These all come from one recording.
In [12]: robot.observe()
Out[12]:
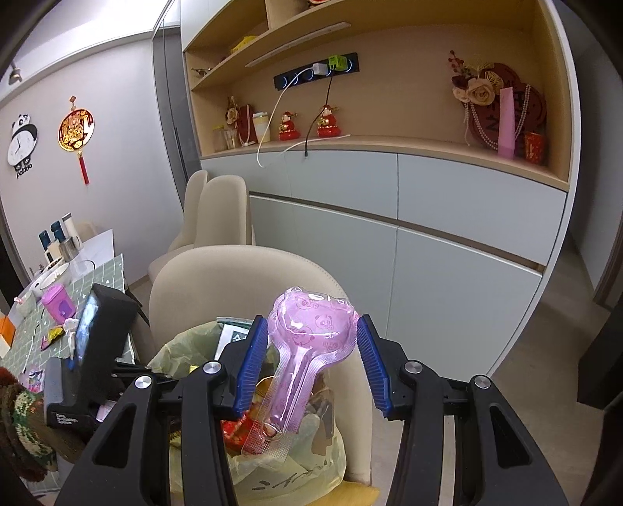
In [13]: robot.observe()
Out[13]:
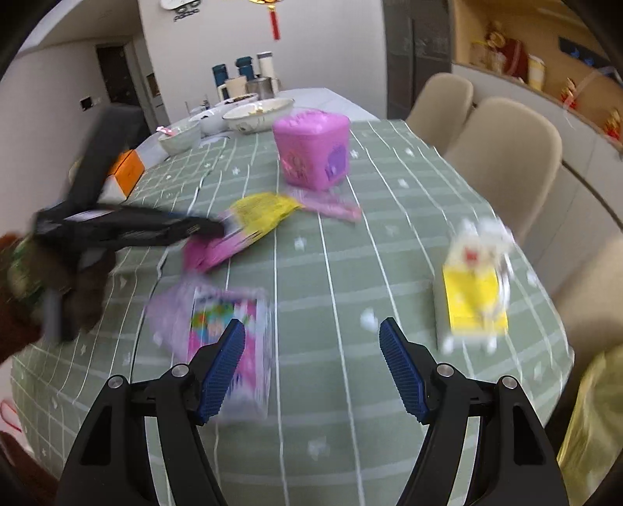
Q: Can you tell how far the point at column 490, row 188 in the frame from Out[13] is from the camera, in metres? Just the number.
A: 0.625
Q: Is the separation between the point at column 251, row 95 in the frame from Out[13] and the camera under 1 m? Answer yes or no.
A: yes
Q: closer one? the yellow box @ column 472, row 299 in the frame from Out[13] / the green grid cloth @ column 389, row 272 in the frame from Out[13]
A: yellow box
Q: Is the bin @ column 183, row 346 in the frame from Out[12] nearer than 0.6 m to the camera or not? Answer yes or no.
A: yes
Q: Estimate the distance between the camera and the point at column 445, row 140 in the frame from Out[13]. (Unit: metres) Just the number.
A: 0.887
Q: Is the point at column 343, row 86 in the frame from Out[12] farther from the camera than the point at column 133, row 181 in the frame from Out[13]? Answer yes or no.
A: yes
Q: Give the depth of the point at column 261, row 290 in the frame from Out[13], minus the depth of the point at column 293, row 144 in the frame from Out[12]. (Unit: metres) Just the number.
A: -0.546
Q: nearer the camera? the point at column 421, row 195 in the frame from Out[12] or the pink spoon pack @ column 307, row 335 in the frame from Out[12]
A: pink spoon pack @ column 307, row 335 in the frame from Out[12]
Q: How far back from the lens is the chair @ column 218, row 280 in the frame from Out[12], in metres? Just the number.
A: 0.322
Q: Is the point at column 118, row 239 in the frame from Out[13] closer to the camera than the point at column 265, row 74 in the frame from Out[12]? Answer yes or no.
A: yes
